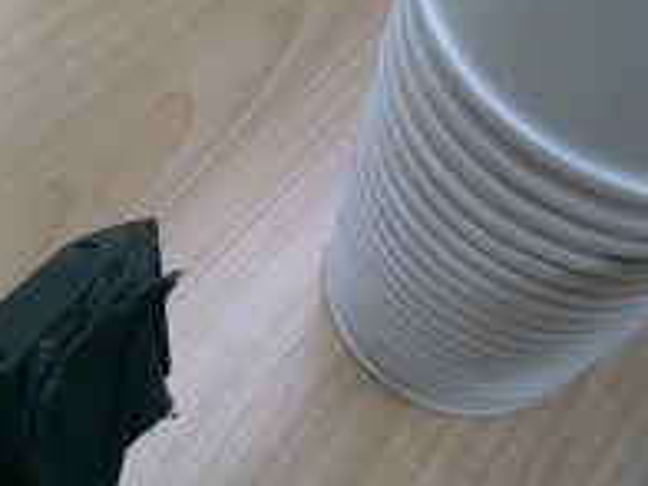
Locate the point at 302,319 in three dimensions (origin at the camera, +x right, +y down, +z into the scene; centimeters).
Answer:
(-0.5, 1.9, 18.0)

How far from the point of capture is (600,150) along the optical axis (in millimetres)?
94

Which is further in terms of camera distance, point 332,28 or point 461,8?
point 332,28

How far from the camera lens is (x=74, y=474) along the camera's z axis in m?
0.074

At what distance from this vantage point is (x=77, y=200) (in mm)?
189

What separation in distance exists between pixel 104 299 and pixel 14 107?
0.140 m

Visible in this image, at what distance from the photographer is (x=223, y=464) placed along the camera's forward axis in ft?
0.533

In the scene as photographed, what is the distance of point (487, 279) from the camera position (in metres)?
0.119

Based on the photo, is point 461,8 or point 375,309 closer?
point 461,8

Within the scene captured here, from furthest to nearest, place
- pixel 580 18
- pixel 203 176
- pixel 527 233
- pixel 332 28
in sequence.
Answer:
pixel 332 28 → pixel 203 176 → pixel 527 233 → pixel 580 18

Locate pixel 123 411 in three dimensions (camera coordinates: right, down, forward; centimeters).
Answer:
(-2.3, 2.0, 8.5)

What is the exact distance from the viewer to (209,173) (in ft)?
0.647

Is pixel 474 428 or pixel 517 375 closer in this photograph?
pixel 517 375

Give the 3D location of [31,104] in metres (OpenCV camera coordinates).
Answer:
(-0.080, -0.038, 0.202)

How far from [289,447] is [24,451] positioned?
0.105 meters

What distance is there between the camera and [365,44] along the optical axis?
0.737ft

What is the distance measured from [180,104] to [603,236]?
0.450ft

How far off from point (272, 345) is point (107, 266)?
95mm

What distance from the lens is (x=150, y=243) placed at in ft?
0.315

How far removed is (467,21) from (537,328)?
0.058 metres

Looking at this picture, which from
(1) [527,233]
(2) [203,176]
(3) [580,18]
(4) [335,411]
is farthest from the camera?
(2) [203,176]

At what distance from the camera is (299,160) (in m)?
0.202
